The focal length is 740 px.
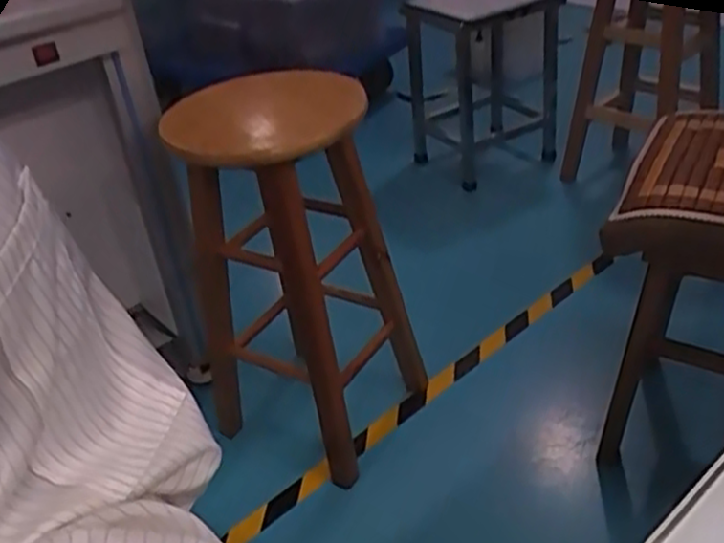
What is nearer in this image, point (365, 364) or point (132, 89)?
point (132, 89)

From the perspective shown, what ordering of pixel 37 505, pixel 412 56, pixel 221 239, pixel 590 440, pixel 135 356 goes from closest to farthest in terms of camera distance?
1. pixel 37 505
2. pixel 135 356
3. pixel 221 239
4. pixel 590 440
5. pixel 412 56

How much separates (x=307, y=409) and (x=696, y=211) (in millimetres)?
669

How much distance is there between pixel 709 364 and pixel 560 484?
0.419 meters

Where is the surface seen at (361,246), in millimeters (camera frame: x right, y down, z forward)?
(-2, -43, 1250)

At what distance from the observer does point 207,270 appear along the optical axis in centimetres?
116.6

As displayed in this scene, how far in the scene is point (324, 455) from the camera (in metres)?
1.242

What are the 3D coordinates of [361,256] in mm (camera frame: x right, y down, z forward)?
(-2, -25, 1258)

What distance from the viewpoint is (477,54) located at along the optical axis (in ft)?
7.219

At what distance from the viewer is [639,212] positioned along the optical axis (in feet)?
3.422

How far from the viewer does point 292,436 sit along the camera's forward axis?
49.66 inches

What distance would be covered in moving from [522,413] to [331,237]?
545mm

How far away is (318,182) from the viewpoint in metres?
1.194

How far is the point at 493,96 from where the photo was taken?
2.368 metres

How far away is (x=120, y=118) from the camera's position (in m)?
1.105

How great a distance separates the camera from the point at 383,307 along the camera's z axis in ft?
4.365

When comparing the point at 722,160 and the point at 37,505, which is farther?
the point at 722,160

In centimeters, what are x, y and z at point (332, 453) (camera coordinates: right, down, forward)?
(-5.0, 30.5, 124.1)

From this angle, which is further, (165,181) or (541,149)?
(541,149)

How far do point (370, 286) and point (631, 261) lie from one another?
1.917ft

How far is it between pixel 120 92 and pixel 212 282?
0.317 m

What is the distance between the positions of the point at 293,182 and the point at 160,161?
0.883 feet

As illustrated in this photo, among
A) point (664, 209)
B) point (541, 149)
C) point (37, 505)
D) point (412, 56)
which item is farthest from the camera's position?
point (541, 149)
